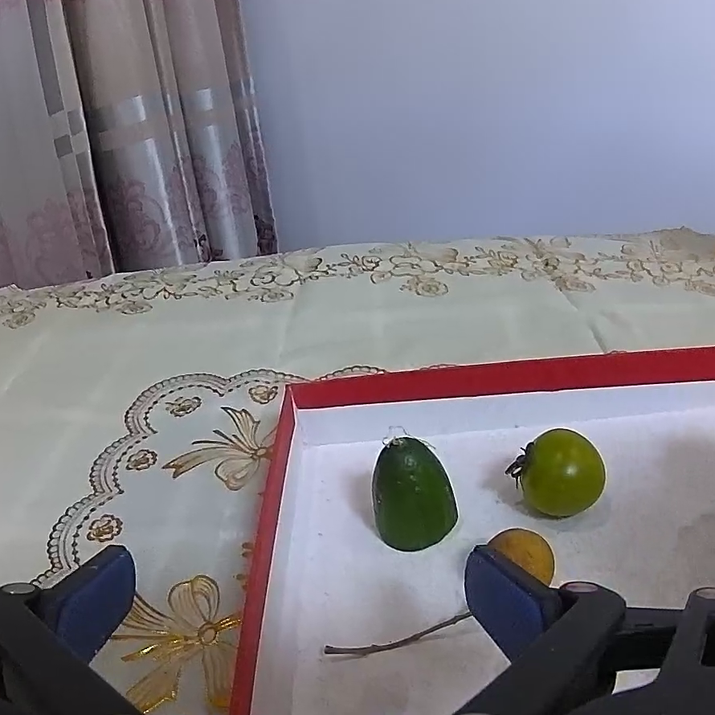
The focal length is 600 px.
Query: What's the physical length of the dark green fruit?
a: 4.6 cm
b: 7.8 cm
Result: a
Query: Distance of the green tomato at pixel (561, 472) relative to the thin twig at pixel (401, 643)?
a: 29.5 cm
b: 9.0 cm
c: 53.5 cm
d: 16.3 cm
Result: b
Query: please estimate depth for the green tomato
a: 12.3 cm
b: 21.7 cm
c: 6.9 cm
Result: b
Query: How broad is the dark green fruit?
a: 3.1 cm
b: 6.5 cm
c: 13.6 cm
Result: a
